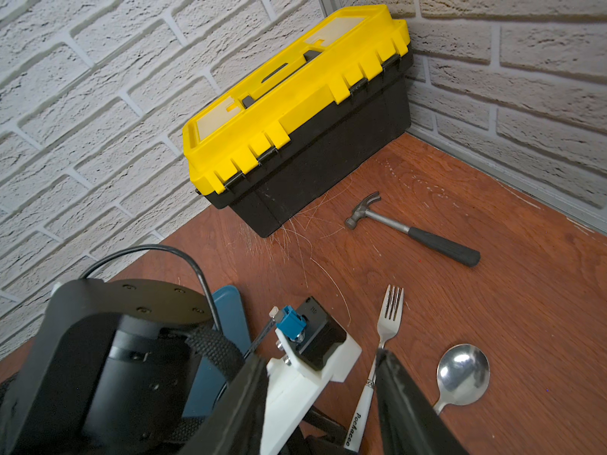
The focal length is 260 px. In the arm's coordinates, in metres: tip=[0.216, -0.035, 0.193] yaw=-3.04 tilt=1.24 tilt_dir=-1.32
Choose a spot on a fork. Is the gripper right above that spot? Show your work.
Fork: pixel (390, 318)
Going straight down, the gripper lands at: (410, 429)
Offset right in the image ≈ -0.002 m
Offset up in the image ≈ 0.092 m
Image right, in the arm's axes = (cos(yaw), sin(yaw)) = (cos(-3.04), sin(-3.04)) = (-0.995, -0.101)
Image up, in the arm's axes = (-sin(yaw), cos(yaw)) = (0.101, -0.995)
Move = offset right × image right + offset up × image up = -0.002 × (-0.995, -0.101) + 0.092 × (0.101, -0.995) = (0.011, -0.091) m
Goal = tip + move = (0.216, -0.035) + (0.011, -0.091) = (0.227, -0.126) m
Length of the move = √(0.011² + (-0.091)²) = 0.092 m
Lined up (within 0.02 m)? 0.092 ≥ 0.02, so no
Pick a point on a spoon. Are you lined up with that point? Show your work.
Spoon: pixel (463, 368)
Going straight down, the gripper lands at: (410, 429)
Offset right in the image ≈ 0.056 m
Offset up in the image ≈ 0.039 m
Image right, in the arm's axes = (cos(yaw), sin(yaw)) = (cos(-3.04), sin(-3.04)) = (-0.995, -0.101)
Image up, in the arm's axes = (-sin(yaw), cos(yaw)) = (0.101, -0.995)
Move = offset right × image right + offset up × image up = 0.056 × (-0.995, -0.101) + 0.039 × (0.101, -0.995) = (-0.052, -0.044) m
Goal = tip + move = (0.216, -0.035) + (-0.052, -0.044) = (0.164, -0.079) m
Length of the move = √((-0.052)² + (-0.044)²) = 0.068 m
Lined up (within 0.02 m)? 0.068 ≥ 0.02, so no
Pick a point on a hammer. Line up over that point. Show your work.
Hammer: pixel (453, 250)
Going straight down, the gripper lands at: (410, 429)
Offset right in the image ≈ 0.081 m
Offset up in the image ≈ 0.147 m
Image right, in the arm's axes = (cos(yaw), sin(yaw)) = (cos(-3.04), sin(-3.04)) = (-0.995, -0.101)
Image up, in the arm's axes = (-sin(yaw), cos(yaw)) = (0.101, -0.995)
Move = offset right × image right + offset up × image up = 0.081 × (-0.995, -0.101) + 0.147 × (0.101, -0.995) = (-0.066, -0.154) m
Goal = tip + move = (0.216, -0.035) + (-0.066, -0.154) = (0.150, -0.189) m
Length of the move = √((-0.066)² + (-0.154)²) = 0.168 m
Lined up to begin with (within 0.02 m)? 0.168 ≥ 0.02, so no
